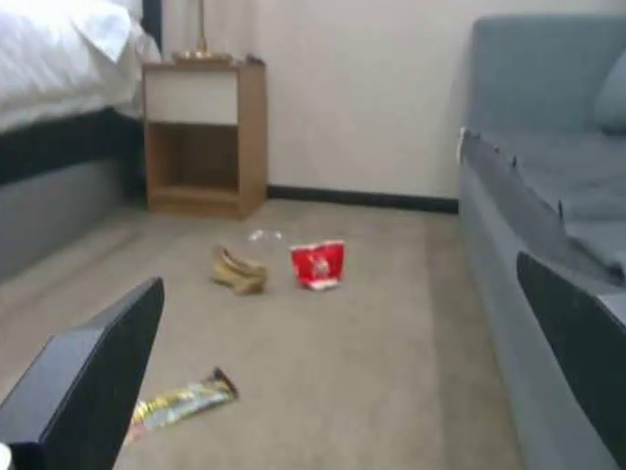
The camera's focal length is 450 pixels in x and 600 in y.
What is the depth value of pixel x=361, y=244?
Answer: 150 cm
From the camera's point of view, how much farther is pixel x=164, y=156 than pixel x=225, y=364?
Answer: 93 cm
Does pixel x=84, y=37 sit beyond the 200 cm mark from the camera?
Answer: no
